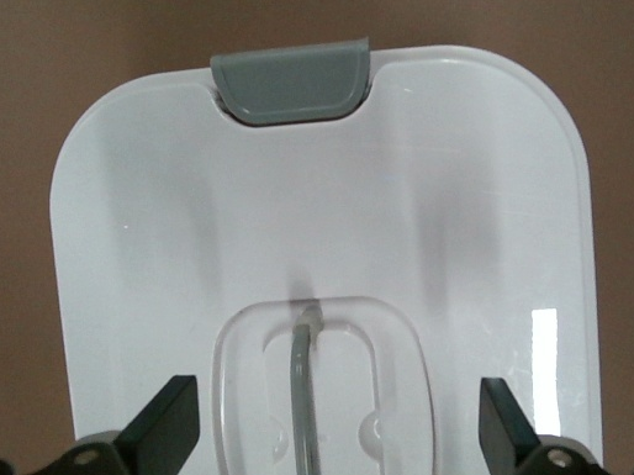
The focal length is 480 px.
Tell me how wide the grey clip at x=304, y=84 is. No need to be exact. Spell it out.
three centimetres
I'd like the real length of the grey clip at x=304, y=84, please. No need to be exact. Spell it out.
six centimetres
